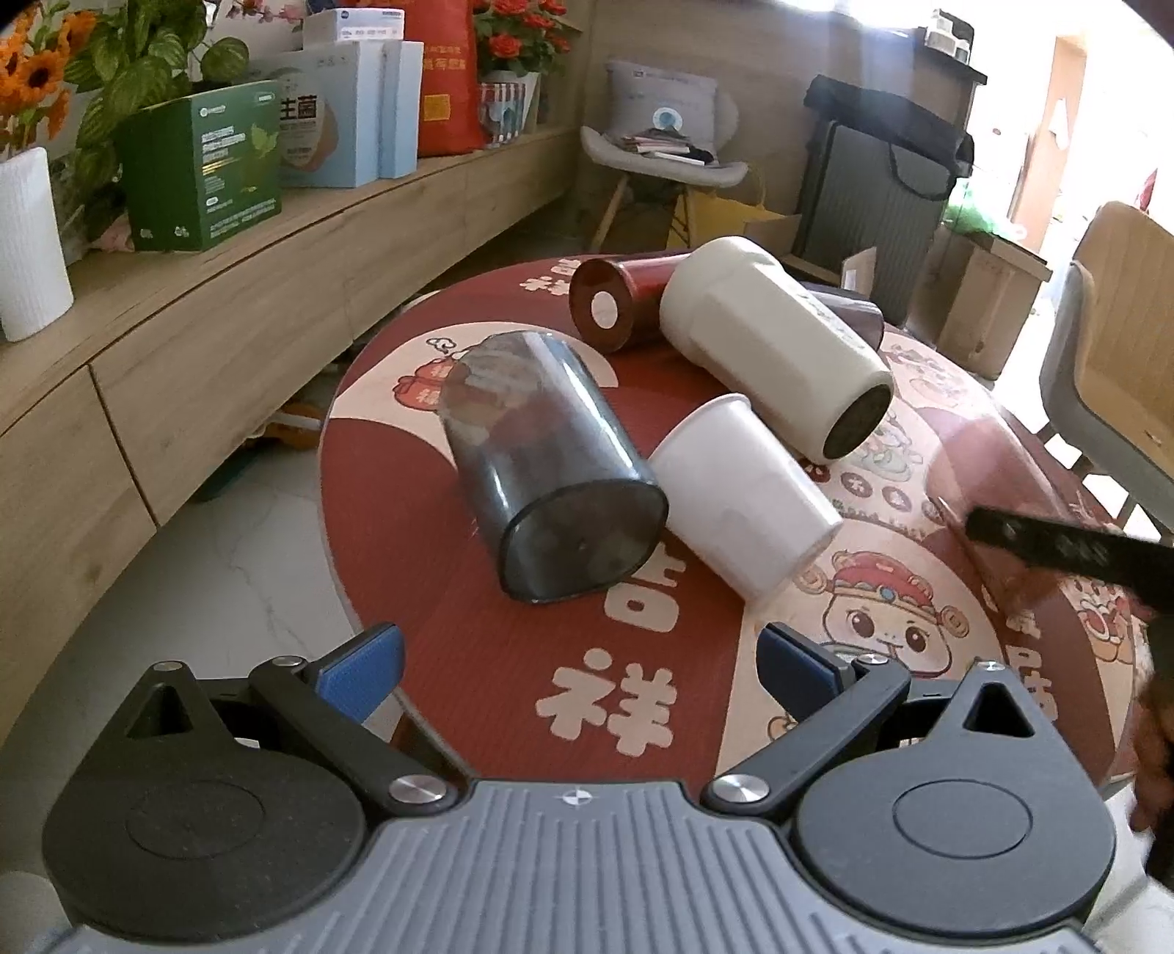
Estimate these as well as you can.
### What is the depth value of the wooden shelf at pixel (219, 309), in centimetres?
I'd say 48.4 cm.

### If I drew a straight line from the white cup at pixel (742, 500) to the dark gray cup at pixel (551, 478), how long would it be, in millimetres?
I'd say 71 mm.

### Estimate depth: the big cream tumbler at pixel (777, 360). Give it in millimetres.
The camera is 269 mm from the big cream tumbler at pixel (777, 360).

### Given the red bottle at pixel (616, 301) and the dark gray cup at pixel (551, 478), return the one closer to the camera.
The dark gray cup, it seems.

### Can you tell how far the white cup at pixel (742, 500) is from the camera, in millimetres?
190 mm, roughly.

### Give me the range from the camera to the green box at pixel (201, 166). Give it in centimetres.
Approximately 40.1 cm.

